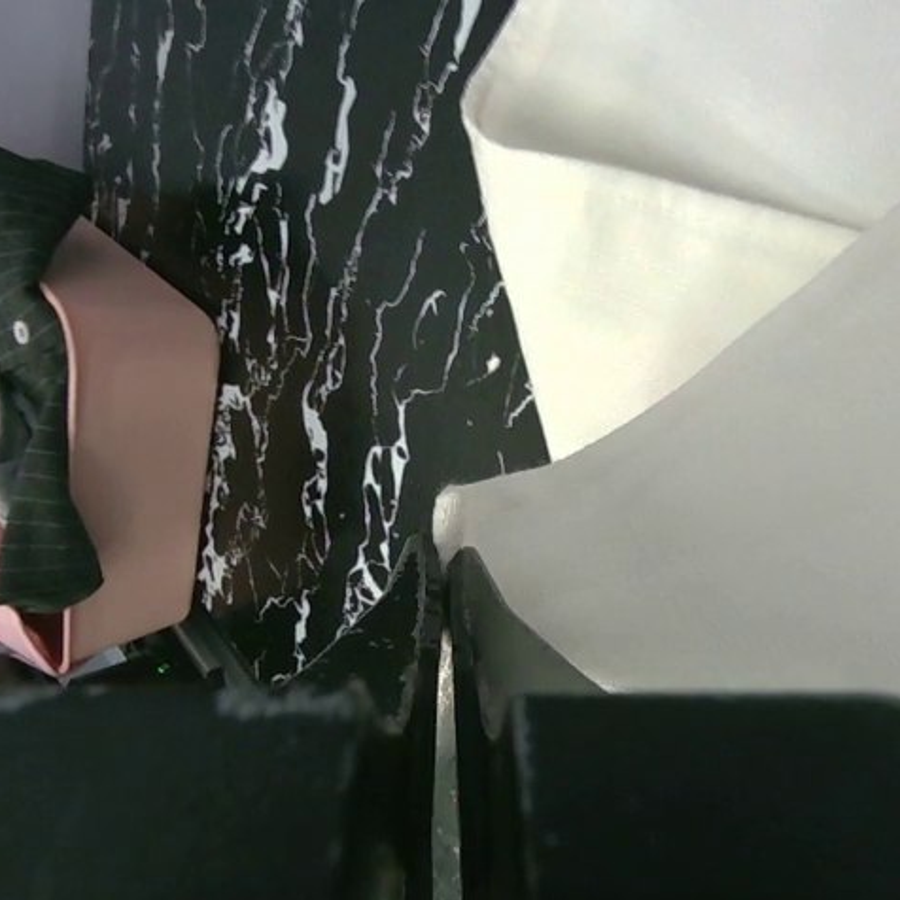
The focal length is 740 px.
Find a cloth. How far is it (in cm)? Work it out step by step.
Pixel: (21, 203)
Edge pixels: (15, 156), (65, 607)
Apparent size = √((65 - 15)² + (607 - 156)²) = 454 px
Real size ≈ 23.9 cm
Depth = focal length · real size / apparent size = 740 · 23.9 / 454 = 39.0 cm
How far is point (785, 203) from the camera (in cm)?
18.7
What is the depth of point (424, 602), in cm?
11.0
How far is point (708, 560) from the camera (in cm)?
17.7
